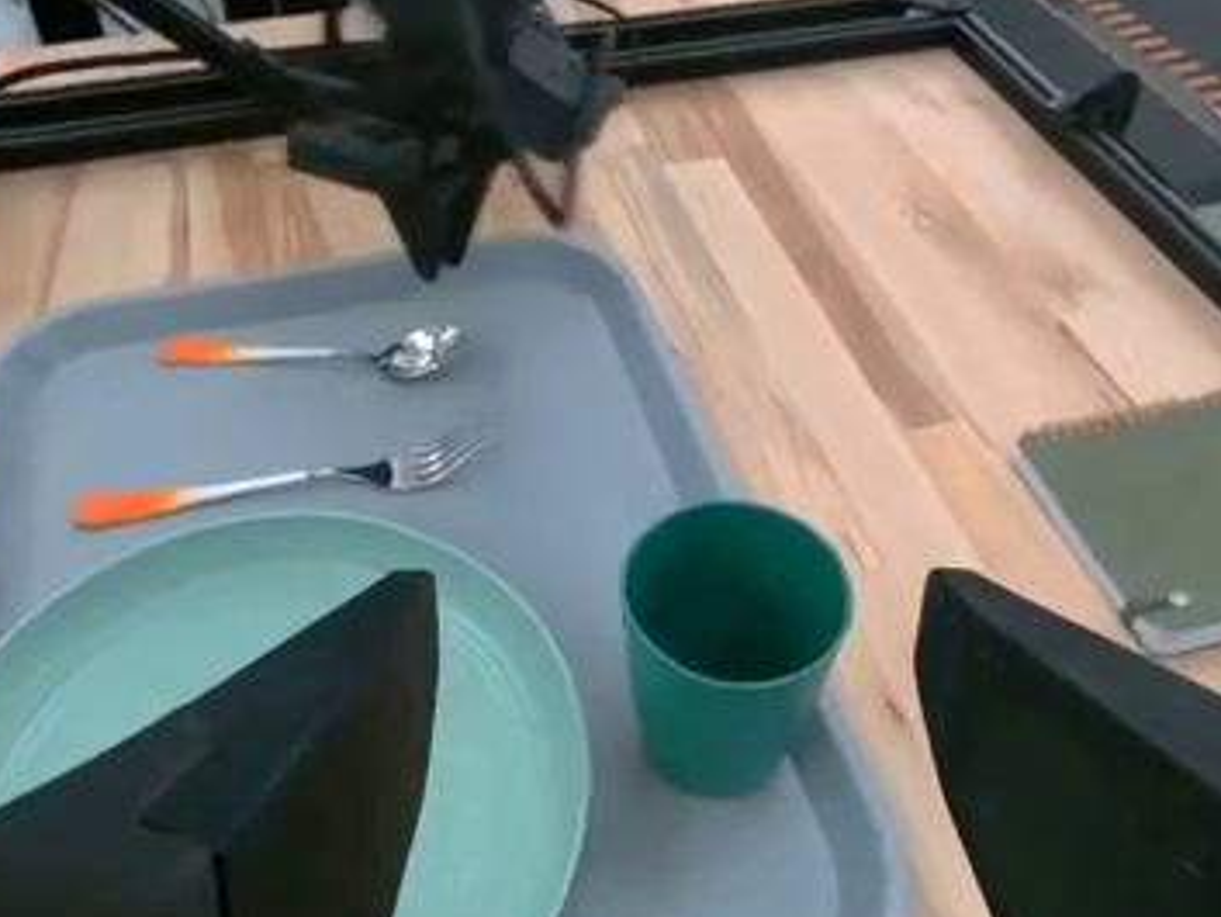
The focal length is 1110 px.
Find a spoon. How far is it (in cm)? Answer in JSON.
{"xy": [430, 347], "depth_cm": 63.0}
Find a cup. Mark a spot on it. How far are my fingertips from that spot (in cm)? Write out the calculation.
Where the fingertips would meet: at (683, 615), depth ≈ 10.9 cm
Cup: at (738, 576), depth ≈ 42.5 cm
Ahead = object depth - fingertip depth = 42.5 - 10.9 = 31.6 cm
Right of the fingertips ≈ 5.2 cm
Down from the fingertips ≈ 3.9 cm
Total distance = √(ahead² + right² + down²) = √(31.6² + 5.2² + 3.9²) = 32.3 cm
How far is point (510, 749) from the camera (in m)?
0.45
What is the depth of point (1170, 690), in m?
0.08
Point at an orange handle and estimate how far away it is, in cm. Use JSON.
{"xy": [105, 510], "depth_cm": 55.0}
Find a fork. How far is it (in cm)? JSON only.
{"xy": [406, 472], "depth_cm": 56.7}
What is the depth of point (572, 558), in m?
0.53
